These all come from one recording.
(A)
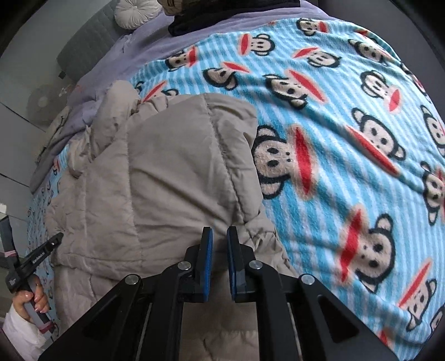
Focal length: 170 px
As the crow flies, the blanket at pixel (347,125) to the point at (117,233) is 24 cm.
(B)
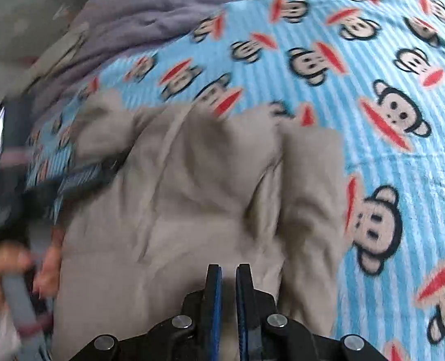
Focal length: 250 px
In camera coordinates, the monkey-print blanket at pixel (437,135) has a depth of 17 cm.
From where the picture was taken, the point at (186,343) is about 6 cm away.
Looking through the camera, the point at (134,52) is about 48 cm away.
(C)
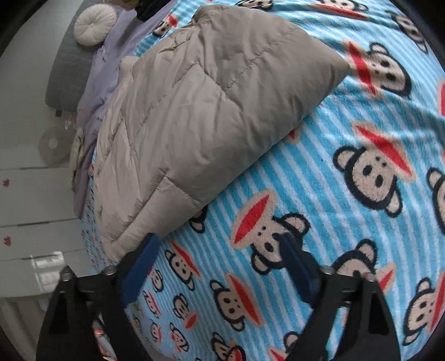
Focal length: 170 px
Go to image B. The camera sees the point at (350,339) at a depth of 6 cm.
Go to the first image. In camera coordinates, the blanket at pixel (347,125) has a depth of 12 cm.
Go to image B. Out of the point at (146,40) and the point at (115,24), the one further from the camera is the point at (115,24).
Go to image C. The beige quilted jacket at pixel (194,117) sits 13 cm from the camera.
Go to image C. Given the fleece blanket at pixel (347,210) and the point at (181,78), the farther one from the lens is the point at (181,78).
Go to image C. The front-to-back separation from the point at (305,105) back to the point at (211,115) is 3 cm.
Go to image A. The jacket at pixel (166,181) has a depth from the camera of 13 cm.
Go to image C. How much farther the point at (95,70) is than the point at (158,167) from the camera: 58 cm.
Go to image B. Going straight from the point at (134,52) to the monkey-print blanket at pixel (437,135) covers 55 cm.
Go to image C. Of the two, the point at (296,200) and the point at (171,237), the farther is the point at (171,237).
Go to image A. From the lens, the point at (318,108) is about 14 cm away.
